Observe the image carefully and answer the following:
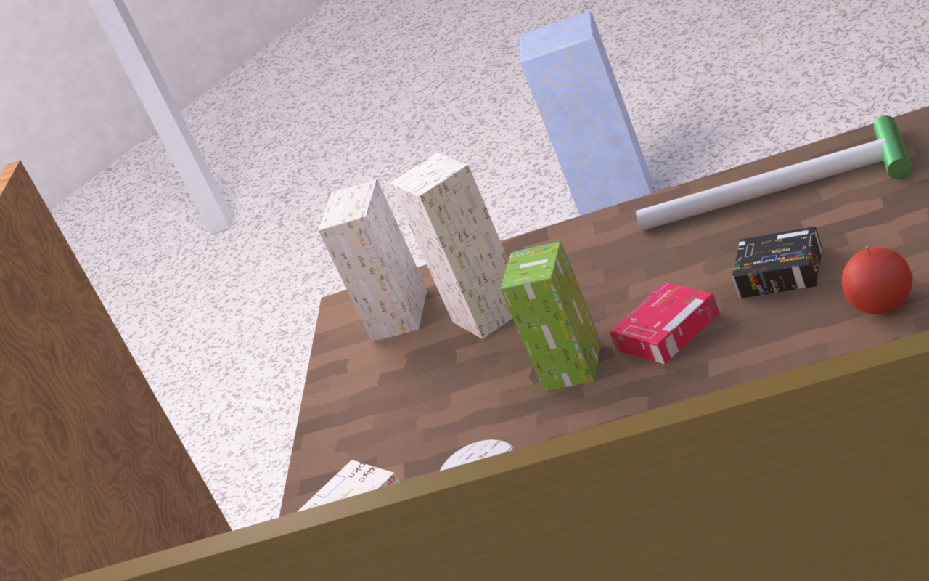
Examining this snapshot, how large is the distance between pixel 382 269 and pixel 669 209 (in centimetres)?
34.6

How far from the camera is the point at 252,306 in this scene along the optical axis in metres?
4.315

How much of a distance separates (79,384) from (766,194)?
0.862 meters

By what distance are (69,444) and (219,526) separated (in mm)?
409

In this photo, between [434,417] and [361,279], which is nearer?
[434,417]

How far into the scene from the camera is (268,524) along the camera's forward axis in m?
1.085

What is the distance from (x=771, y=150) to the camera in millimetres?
3995

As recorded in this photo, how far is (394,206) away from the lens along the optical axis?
4.496m

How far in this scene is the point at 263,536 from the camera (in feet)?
3.531

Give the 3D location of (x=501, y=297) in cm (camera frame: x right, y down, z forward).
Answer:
(4.3, 0.8, 193.2)

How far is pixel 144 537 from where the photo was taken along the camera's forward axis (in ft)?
6.913

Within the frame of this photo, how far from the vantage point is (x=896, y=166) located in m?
1.881

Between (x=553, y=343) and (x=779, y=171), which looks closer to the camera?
(x=553, y=343)

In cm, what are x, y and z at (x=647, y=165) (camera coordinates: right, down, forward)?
(45.3, -31.1, 416.5)

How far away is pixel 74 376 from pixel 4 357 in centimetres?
16.3

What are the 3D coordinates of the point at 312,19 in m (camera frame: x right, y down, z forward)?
(-0.546, -0.973, 6.021)

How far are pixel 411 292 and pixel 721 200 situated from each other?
1.261ft

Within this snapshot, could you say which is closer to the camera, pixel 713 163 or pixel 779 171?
pixel 779 171

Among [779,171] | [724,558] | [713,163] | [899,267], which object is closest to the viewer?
[724,558]

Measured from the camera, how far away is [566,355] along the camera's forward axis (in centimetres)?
176.7

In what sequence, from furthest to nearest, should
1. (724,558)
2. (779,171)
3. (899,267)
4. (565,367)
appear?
1. (779,171)
2. (565,367)
3. (899,267)
4. (724,558)

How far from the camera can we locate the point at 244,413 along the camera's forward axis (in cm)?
387.8

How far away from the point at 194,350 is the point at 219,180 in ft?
3.254
